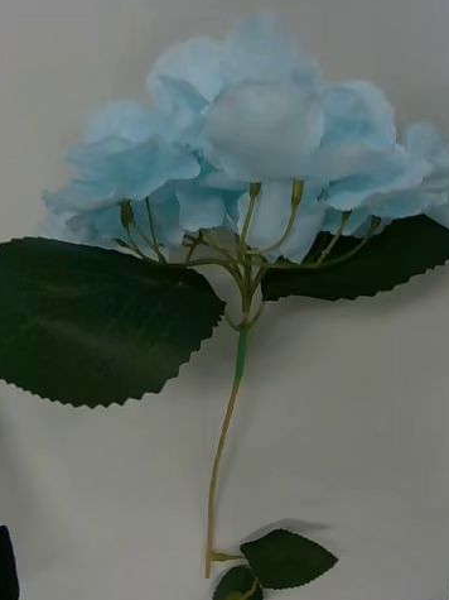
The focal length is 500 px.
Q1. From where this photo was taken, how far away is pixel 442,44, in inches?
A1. Around 9.2 in.

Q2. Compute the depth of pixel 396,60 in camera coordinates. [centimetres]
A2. Around 23.7 cm.

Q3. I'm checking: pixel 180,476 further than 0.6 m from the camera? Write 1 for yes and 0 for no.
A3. 0

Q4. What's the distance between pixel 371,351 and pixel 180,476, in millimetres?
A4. Around 134 mm.

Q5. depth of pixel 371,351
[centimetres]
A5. Around 27.4 cm.

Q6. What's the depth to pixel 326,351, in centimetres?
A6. Around 27.4 cm.

